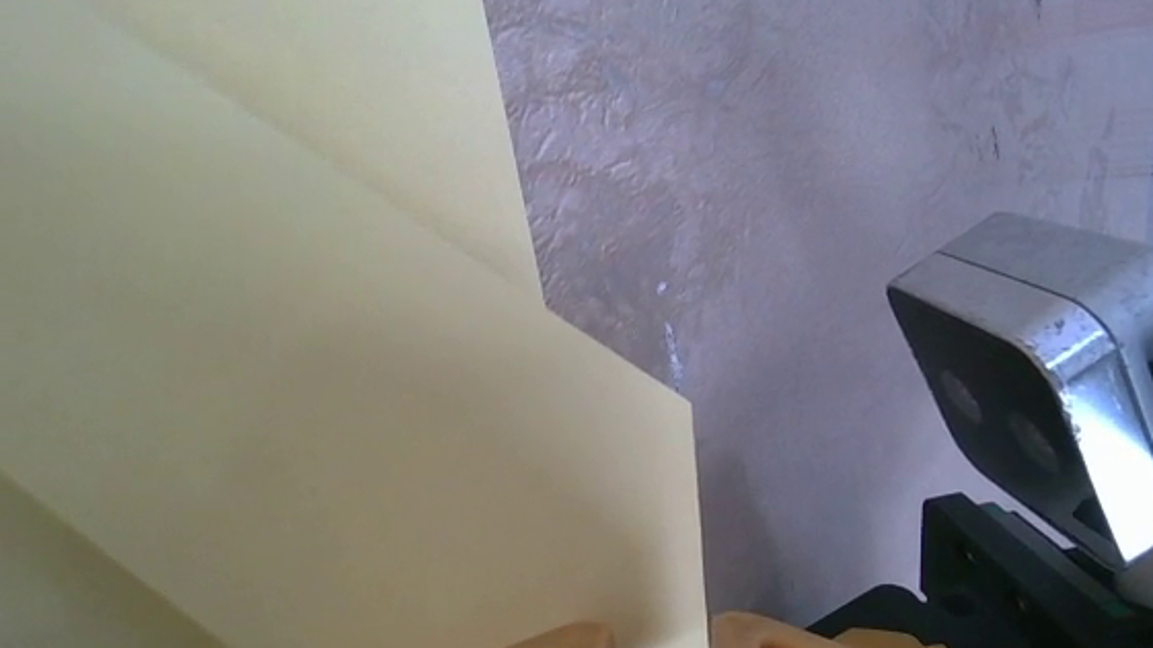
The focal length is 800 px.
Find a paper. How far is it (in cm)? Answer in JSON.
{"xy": [313, 422], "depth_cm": 8.2}
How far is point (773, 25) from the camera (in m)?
0.149
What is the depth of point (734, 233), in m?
0.145
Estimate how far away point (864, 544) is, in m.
0.202
